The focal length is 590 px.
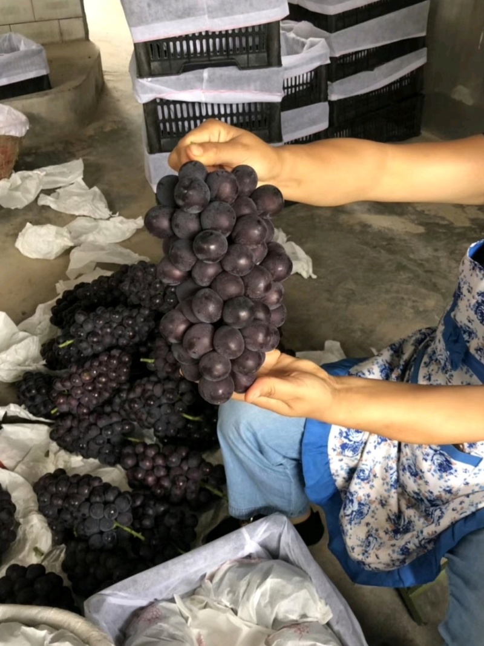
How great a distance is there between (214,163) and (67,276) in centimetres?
169

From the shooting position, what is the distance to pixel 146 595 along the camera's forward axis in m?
1.27

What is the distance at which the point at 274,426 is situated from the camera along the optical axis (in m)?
1.27

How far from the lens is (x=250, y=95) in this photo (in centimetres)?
251

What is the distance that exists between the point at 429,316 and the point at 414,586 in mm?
1179

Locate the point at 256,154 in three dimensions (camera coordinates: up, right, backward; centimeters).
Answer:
(31, 3, -108)

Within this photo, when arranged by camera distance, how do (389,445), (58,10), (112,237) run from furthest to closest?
(58,10) > (112,237) > (389,445)

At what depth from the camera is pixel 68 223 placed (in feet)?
9.48

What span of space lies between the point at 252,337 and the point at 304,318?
1.47 metres

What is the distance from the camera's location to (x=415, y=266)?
8.54ft

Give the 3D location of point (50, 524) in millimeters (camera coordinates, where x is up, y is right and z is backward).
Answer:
(-536, -509, -1575)

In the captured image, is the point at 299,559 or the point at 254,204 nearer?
the point at 254,204

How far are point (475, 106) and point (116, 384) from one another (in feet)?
8.45

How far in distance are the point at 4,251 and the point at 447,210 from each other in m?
2.15

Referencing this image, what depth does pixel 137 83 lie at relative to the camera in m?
2.41

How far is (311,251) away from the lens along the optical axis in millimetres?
2707

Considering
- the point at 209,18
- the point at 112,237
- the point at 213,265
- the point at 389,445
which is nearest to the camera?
the point at 213,265

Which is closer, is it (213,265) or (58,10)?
(213,265)

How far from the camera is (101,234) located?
273cm

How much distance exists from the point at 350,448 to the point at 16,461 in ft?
3.46

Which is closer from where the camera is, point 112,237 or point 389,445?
point 389,445

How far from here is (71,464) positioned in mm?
1776

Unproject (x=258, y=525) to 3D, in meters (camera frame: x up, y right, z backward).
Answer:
(-0.46, 0.04, -1.34)
